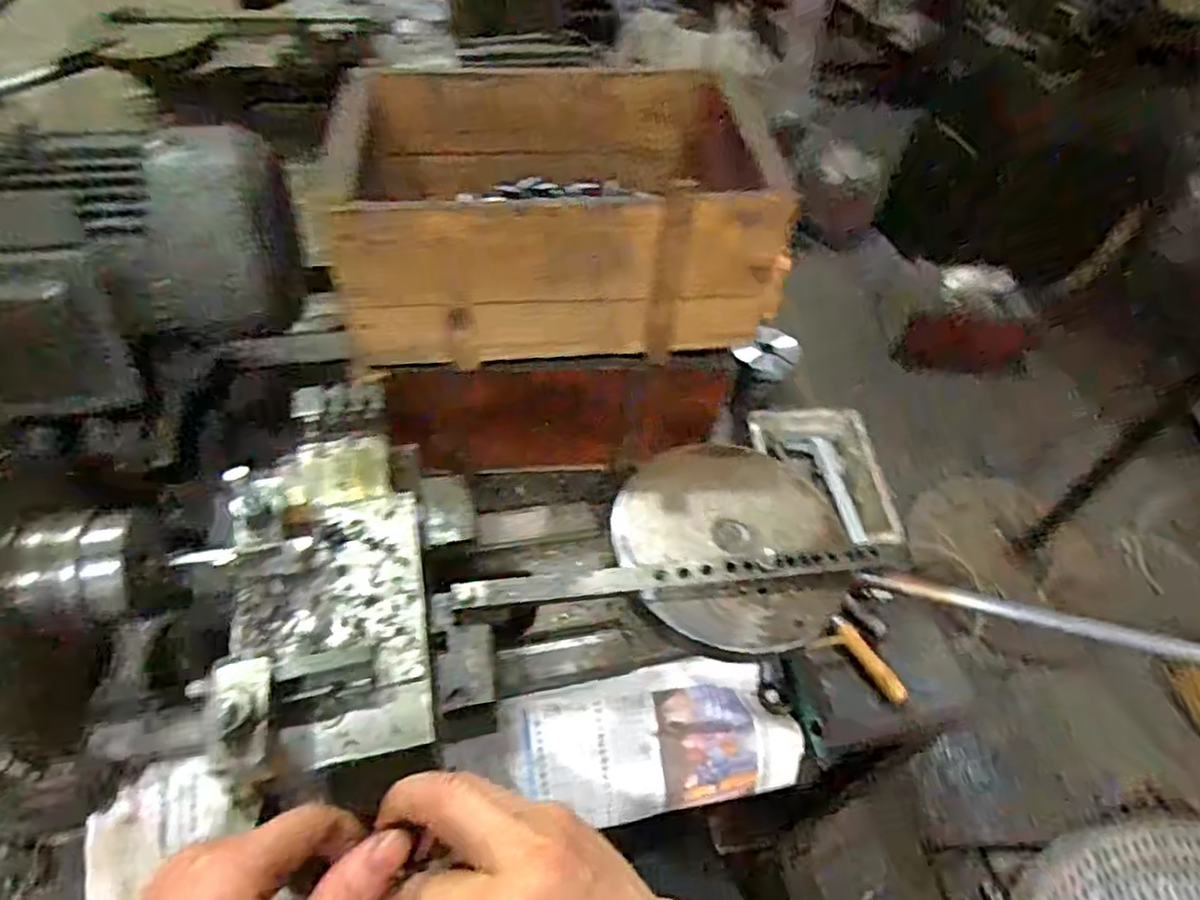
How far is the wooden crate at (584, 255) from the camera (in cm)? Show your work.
Edge pixels: (312, 212), (798, 206)
Real size ≈ 44.3 cm
Size in the image = √((798 − 312)² + (212 − 206)²) = 486 px
Focal length ≈ 710 px
Distance = focal length × real size / size in the image = 710 × 44.3 / 486 = 64.7 cm
